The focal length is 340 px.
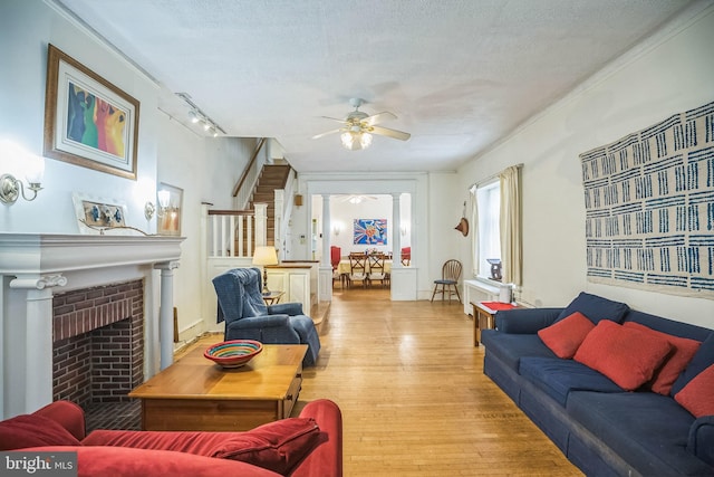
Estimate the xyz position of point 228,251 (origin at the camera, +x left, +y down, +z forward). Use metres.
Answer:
(1.94, 0.20, 5.12)

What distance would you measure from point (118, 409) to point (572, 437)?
334cm

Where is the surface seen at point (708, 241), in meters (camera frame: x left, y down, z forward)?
(-2.13, 0.02, 2.06)

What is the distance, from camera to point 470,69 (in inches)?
113

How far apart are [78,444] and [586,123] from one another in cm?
407

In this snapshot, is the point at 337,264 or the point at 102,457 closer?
the point at 102,457

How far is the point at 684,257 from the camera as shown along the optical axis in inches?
87.0

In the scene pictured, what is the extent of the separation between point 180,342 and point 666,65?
5317 millimetres

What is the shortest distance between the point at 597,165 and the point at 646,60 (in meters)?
0.82

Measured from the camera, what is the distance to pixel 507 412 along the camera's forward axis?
267 cm

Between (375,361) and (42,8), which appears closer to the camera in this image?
(42,8)

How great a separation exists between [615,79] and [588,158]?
644 millimetres

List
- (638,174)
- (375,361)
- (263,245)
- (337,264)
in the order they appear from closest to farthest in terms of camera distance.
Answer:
(638,174) < (375,361) < (263,245) < (337,264)

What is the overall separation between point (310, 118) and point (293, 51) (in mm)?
1455

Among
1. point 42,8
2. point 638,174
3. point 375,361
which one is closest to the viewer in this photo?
point 42,8

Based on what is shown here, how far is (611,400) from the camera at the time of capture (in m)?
1.87

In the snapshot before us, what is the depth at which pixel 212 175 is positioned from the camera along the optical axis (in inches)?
207

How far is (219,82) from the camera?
10.1 ft

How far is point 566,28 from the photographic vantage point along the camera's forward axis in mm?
2318

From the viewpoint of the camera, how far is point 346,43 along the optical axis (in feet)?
8.07

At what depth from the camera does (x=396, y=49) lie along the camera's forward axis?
2545 mm

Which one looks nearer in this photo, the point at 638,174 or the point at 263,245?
the point at 638,174

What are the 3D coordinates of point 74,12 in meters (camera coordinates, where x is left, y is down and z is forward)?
(1.82, -1.45, 2.18)
